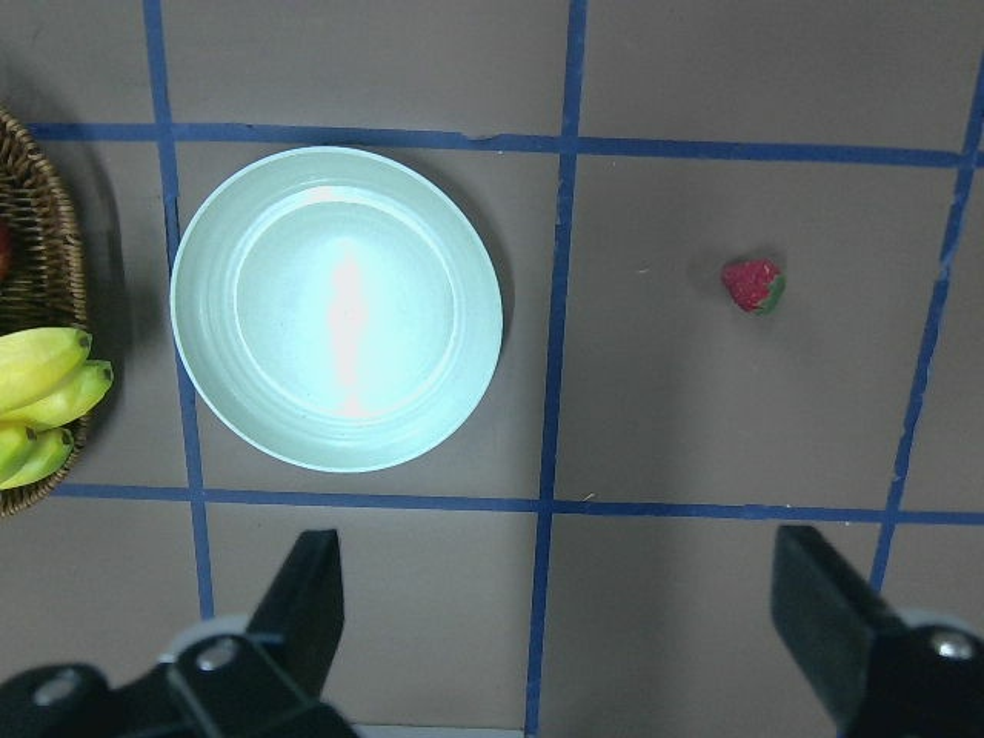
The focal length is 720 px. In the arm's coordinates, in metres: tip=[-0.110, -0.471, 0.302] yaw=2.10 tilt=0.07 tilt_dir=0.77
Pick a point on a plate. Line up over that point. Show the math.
Plate: at (335, 303)
Where the gripper would land: (524, 298)
Error right in the image ~ -0.116 m
Error up in the image ~ 0.001 m
Image right, in the arm's axes = (cos(yaw), sin(yaw)) = (cos(2.10), sin(2.10)) = (-0.505, 0.863)
Image up, in the arm's axes = (-sin(yaw), cos(yaw)) = (-0.863, -0.505)
Move = error right * image right + error up * image up = -0.116 * (-0.505, 0.863) + 0.001 * (-0.863, -0.505) = (0.058, -0.101) m
Target = tip + move = (-0.110, -0.471) + (0.058, -0.101) = (-0.052, -0.572) m
Distance to move = sqrt(0.058**2 + (-0.101)**2) = 0.116 m
Lined up before the move (within 0.02 m)? 0.116 >= 0.02, so no
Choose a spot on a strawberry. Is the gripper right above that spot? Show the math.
Strawberry: at (757, 283)
Where the gripper would land: (524, 298)
Error right in the image ~ 0.136 m
Error up in the image ~ 0.011 m
Image right, in the arm's axes = (cos(yaw), sin(yaw)) = (cos(2.10), sin(2.10)) = (-0.505, 0.863)
Image up, in the arm's axes = (-sin(yaw), cos(yaw)) = (-0.863, -0.505)
Move = error right * image right + error up * image up = 0.136 * (-0.505, 0.863) + 0.011 * (-0.863, -0.505) = (-0.078, 0.112) m
Target = tip + move = (-0.110, -0.471) + (-0.078, 0.112) = (-0.188, -0.359) m
Distance to move = sqrt((-0.078)**2 + 0.112**2) = 0.136 m
Lined up (within 0.02 m)? 0.136 >= 0.02, so no
